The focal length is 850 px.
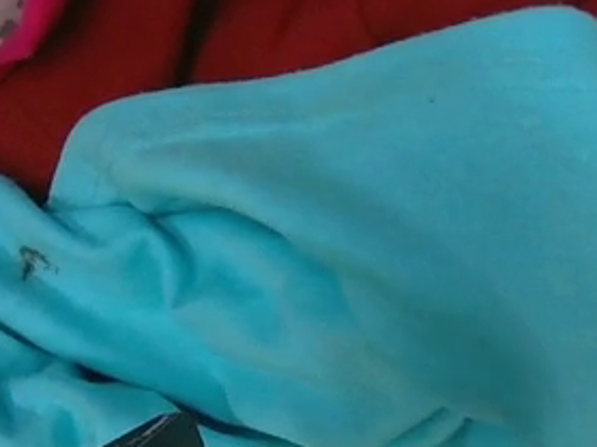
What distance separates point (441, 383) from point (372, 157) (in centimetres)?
5.3

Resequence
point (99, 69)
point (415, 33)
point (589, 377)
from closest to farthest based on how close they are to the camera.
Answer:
1. point (589, 377)
2. point (415, 33)
3. point (99, 69)

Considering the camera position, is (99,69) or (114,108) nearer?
(114,108)

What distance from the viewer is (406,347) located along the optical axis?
0.627 feet

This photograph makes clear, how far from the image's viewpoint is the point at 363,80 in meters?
0.186

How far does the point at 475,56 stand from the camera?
0.580 feet

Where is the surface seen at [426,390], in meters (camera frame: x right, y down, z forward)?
(0.030, 0.038, 0.192)

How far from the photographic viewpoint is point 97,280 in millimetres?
221

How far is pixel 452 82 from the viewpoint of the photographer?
0.178 metres

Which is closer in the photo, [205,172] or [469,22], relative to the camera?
[469,22]

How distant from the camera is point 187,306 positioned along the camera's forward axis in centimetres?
21.0

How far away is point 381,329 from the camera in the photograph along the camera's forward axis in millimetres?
192

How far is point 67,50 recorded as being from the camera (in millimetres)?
249

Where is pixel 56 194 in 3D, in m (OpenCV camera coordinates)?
(-0.062, -0.007, 0.235)

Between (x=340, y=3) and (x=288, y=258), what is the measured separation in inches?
2.44

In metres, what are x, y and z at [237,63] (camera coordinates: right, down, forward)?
(-0.015, -0.041, 0.232)

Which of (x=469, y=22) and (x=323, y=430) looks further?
(x=323, y=430)

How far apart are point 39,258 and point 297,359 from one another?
77mm

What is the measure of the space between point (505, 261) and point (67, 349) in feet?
0.380

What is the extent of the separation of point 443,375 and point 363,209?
4.2 cm

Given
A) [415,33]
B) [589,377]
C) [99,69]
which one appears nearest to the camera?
[589,377]

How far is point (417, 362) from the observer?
0.626ft
